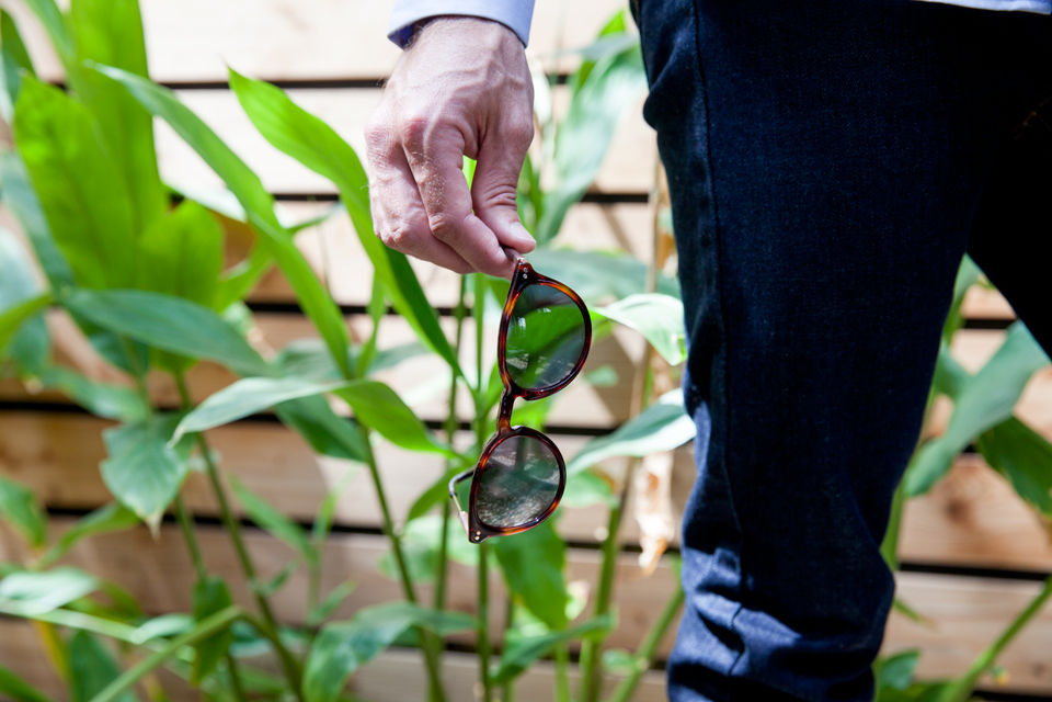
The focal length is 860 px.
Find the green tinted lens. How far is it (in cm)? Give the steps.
Position in the image: (544, 338)
Edges: (534, 389), (552, 287)
Apparent size = √((552 - 534)² + (389 - 287)²) = 104 px
True size ≈ 5.1 cm
Depth = focal length × true size / apparent size = 860 × 5.1 / 104 = 42.2 cm
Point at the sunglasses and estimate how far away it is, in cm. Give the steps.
Position in the image: (528, 376)
Edges: (498, 534), (552, 280)
Apparent size = √((552 - 498)² + (534 - 280)²) = 260 px
True size ≈ 13.1 cm
Depth = focal length × true size / apparent size = 860 × 13.1 / 260 = 43.3 cm
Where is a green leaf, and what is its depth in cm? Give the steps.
Position in the image: (249, 202)
Edges: (106, 66), (350, 375)
Apparent size = √((350 - 106)² + (375 - 66)²) = 394 px
True size ≈ 24.8 cm
Depth = focal length × true size / apparent size = 860 × 24.8 / 394 = 54.1 cm
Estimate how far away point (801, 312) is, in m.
0.398
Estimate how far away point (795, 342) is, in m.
0.400
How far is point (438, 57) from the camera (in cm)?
38.1
